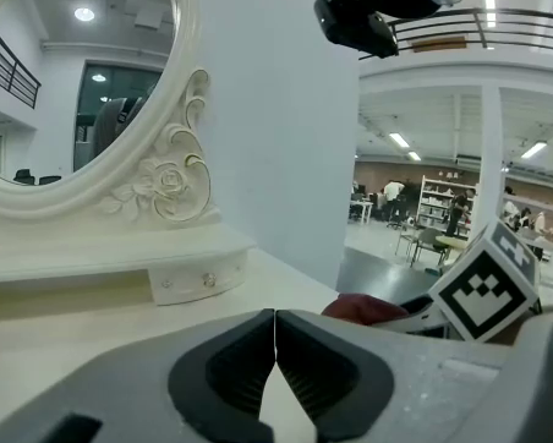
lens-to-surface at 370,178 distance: 407 cm.
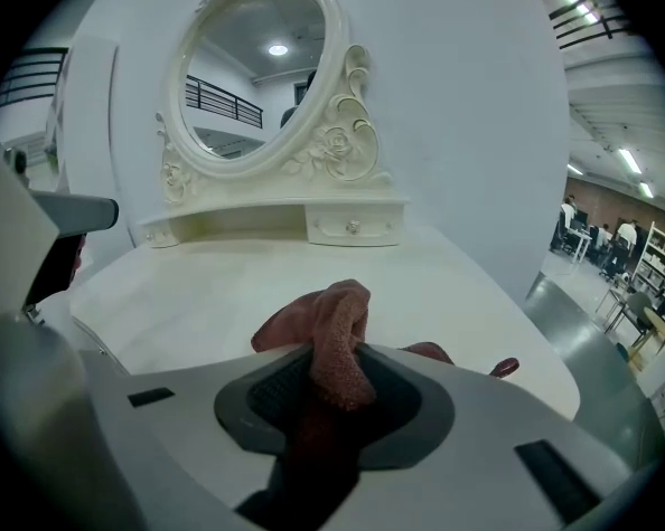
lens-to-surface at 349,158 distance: 32 cm.
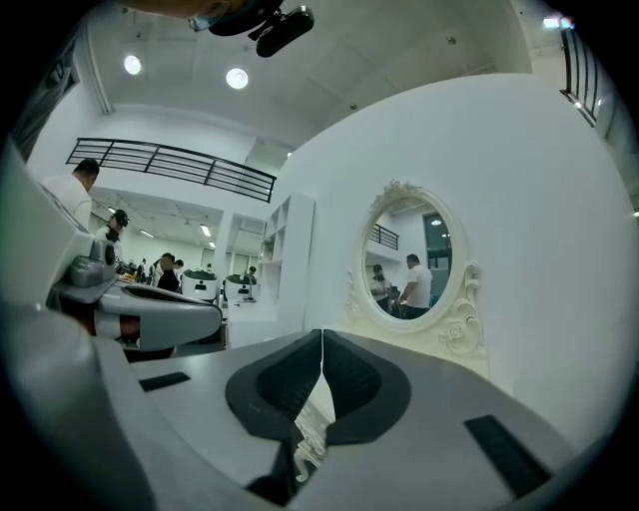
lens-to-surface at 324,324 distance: 98 cm.
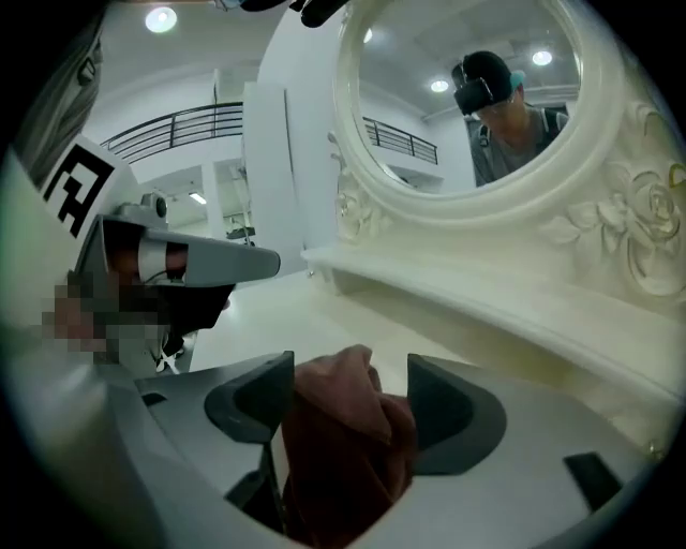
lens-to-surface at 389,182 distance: 27 cm.
